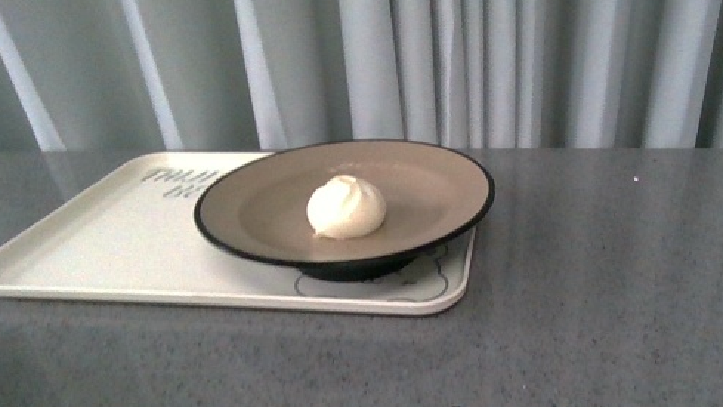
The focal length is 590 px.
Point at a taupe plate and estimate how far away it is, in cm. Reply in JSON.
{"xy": [438, 191], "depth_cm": 49.0}
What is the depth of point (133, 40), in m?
0.640
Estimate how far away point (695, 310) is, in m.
0.395
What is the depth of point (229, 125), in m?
0.704
